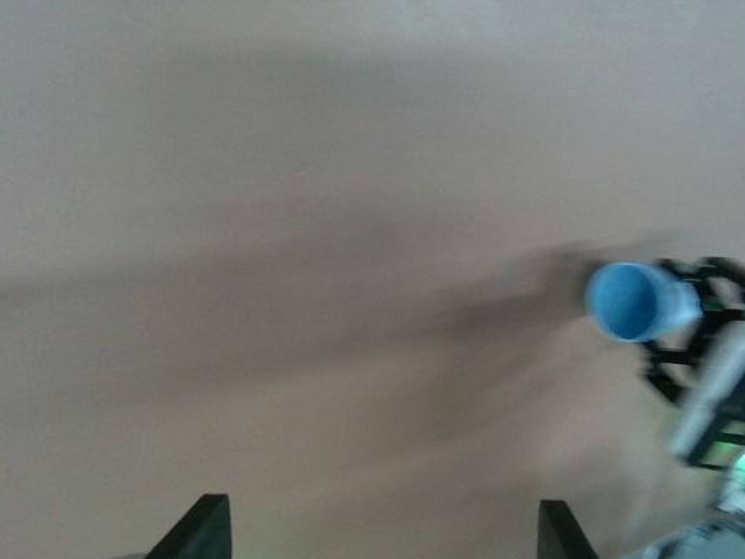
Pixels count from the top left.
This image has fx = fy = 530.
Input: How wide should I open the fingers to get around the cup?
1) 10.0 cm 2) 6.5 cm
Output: 1) 10.0 cm
